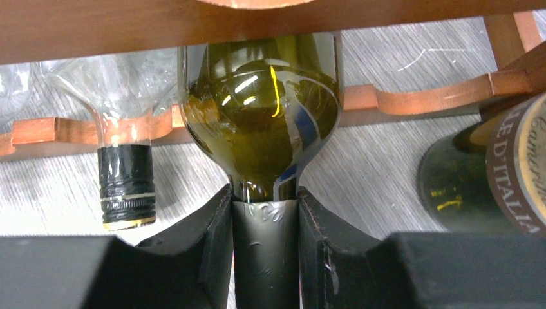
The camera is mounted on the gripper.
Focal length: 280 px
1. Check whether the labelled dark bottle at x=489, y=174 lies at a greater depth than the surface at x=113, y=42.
Yes.
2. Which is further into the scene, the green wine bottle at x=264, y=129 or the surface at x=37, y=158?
The surface at x=37, y=158.
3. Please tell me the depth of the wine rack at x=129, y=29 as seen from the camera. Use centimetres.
8.4 cm.
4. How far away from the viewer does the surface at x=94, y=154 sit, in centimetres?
20.3 cm.
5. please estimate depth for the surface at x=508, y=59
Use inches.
7.5 in.
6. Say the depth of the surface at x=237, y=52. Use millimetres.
97 mm.
